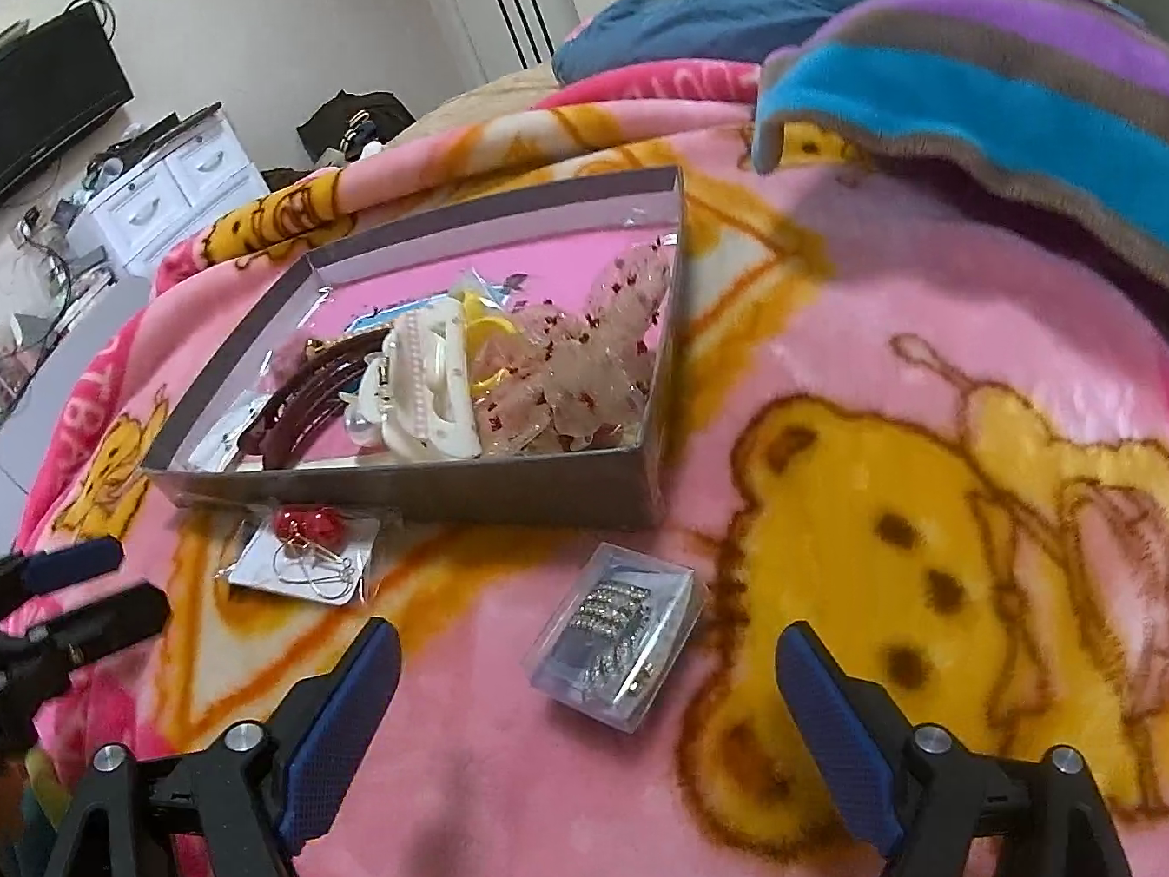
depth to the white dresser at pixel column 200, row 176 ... 102cm
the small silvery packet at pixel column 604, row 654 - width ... 3cm
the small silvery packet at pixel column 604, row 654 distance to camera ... 13cm
